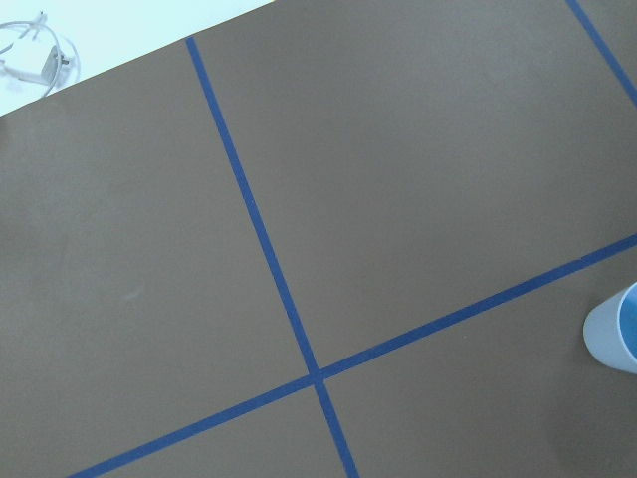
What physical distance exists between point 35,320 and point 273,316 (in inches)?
9.67

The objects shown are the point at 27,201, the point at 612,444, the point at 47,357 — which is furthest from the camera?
the point at 27,201

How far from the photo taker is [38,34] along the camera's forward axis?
2.105ft

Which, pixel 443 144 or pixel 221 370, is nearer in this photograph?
pixel 221 370

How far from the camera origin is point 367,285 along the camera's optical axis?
0.45m

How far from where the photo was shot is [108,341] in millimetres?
459

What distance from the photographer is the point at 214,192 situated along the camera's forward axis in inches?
19.11

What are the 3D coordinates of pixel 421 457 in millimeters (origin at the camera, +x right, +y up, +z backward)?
(92, -193, -411)

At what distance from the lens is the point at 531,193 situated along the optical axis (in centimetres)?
45.6

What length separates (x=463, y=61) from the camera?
496 millimetres

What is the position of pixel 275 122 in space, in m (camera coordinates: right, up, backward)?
(-0.047, 0.127, -0.498)

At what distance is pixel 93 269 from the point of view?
477mm

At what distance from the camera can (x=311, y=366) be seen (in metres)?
0.44

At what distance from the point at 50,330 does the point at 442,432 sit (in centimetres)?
39.4

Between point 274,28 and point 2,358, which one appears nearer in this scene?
point 2,358

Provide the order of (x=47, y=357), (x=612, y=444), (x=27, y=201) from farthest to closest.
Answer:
1. (x=27, y=201)
2. (x=47, y=357)
3. (x=612, y=444)

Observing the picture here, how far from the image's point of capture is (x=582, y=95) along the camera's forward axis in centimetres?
47.5

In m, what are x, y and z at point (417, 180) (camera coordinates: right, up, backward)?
(0.100, 0.061, -0.469)

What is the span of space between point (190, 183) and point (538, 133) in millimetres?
364

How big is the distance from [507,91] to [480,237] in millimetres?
162

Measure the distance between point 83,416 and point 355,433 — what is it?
0.859 feet

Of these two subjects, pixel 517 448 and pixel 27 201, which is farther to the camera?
pixel 27 201

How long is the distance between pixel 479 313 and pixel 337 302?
13.3 centimetres
